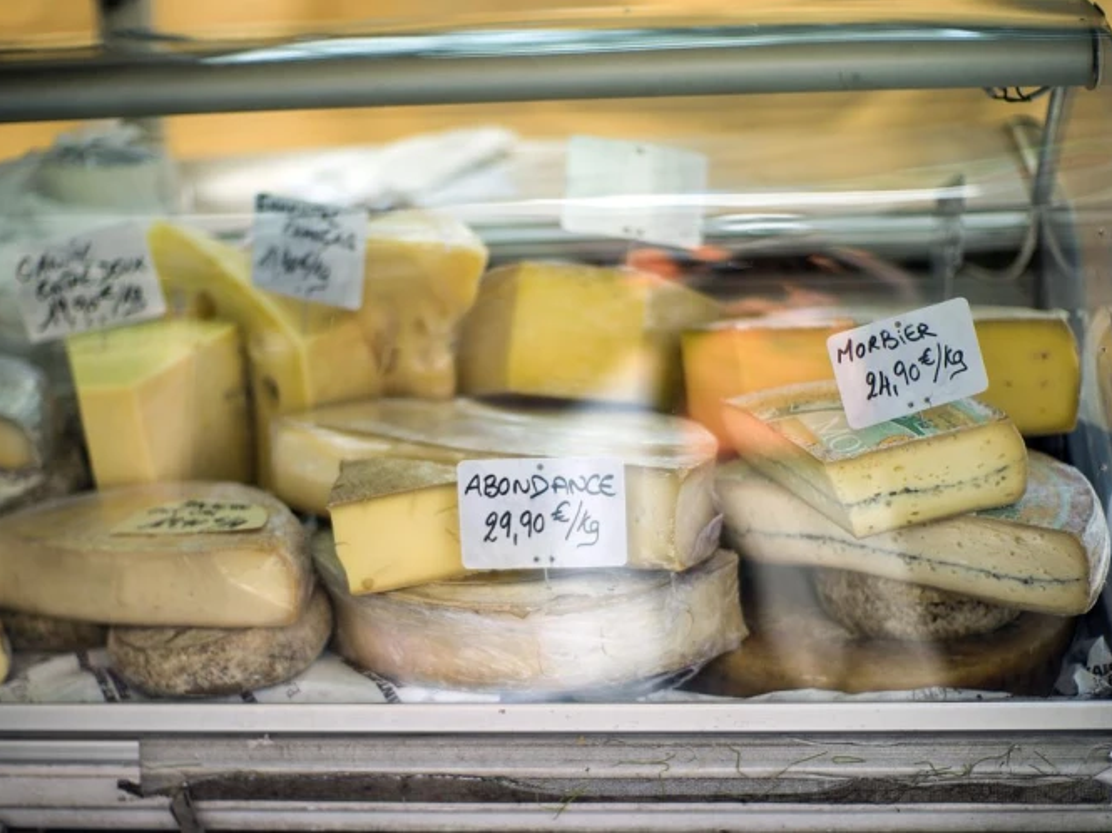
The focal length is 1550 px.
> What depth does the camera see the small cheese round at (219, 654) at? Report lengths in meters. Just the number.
1.26
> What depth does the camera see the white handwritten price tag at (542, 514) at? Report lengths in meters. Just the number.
1.23
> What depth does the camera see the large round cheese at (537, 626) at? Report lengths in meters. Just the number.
1.23
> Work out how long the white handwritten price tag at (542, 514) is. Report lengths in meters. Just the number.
0.13
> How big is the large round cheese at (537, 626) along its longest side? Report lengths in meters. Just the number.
0.32
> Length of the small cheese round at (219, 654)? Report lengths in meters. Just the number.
0.18
